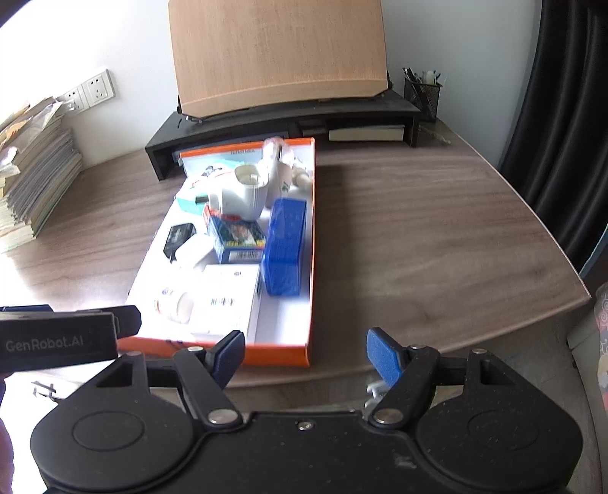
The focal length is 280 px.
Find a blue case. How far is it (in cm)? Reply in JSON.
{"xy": [287, 243], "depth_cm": 25.2}
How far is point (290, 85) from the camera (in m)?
0.420
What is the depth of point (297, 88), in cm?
42.4
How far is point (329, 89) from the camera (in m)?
0.428
